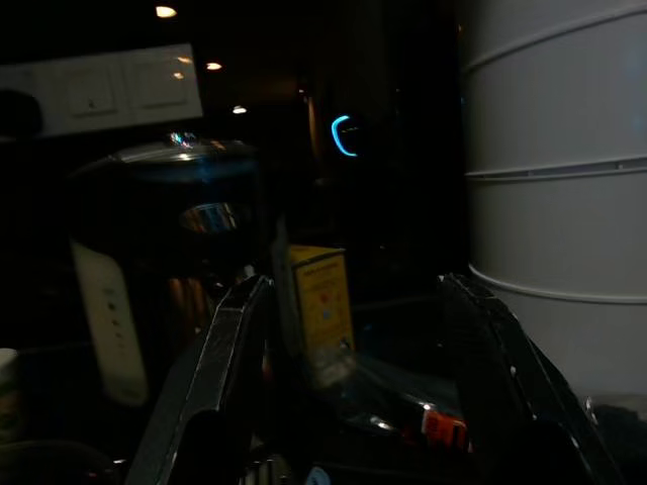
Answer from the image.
The depth of the spot at pixel x=558, y=373 is 7.3 centimetres.
Weighing the spot at pixel x=203, y=387 against the yellow box seen at x=320, y=304 for camera distance, the nearer is the spot at pixel x=203, y=387.
Seen from the camera, the spot at pixel x=586, y=18 lies at a depth of 27.9 centimetres.
From the lens, the spot at pixel x=157, y=86 is about 48.5 centimetres away.
The direct distance between the yellow box seen at x=320, y=304 and the spot at pixel x=586, y=18 works out to 34.5 centimetres.
Of the spot at pixel x=208, y=111 and the spot at pixel x=465, y=66, the one with the larger depth is the spot at pixel x=208, y=111.
Between the spot at pixel x=203, y=387 and the spot at pixel x=465, y=66, the distance is 38.3 centimetres.
The distance between the lens and the spot at pixel x=115, y=125 is 48.6 centimetres.
